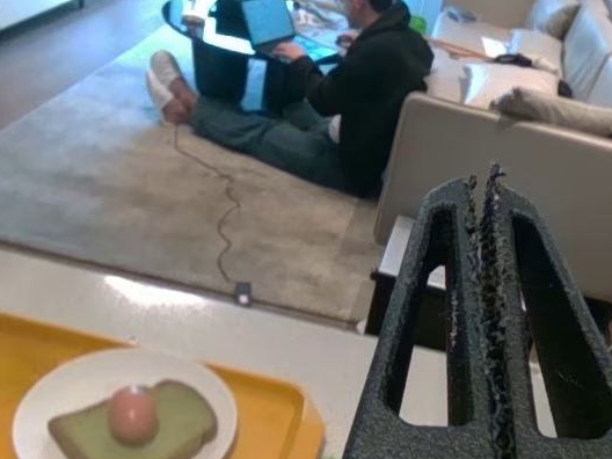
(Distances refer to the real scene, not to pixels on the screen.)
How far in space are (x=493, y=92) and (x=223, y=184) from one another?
107.8 centimetres

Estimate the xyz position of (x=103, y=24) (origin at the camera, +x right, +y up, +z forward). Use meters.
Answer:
(-1.024, 1.054, 4.040)

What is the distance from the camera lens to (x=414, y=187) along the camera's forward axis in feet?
7.49

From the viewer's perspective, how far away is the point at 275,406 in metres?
0.80

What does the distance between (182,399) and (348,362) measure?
8.19 inches

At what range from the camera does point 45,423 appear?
2.393ft

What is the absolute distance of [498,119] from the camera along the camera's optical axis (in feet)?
6.98

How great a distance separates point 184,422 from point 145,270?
5.344ft

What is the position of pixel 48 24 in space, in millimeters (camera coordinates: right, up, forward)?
(-1262, 1015, 3923)

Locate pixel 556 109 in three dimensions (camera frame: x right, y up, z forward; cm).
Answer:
(75.2, 35.8, 215.6)

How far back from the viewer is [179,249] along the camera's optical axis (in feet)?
8.00

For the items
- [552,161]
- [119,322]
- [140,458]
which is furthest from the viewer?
[552,161]

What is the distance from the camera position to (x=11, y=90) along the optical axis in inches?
126.49

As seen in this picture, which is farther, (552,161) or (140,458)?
(552,161)

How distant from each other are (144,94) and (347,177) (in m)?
1.04

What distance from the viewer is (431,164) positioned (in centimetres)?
223.9

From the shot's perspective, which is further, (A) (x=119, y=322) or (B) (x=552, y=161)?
(B) (x=552, y=161)

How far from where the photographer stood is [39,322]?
848mm

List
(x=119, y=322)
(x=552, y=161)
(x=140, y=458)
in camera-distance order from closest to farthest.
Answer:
(x=140, y=458) < (x=119, y=322) < (x=552, y=161)

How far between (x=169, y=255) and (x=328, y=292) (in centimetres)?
50.9

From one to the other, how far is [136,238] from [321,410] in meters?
1.75

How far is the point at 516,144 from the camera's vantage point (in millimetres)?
2150
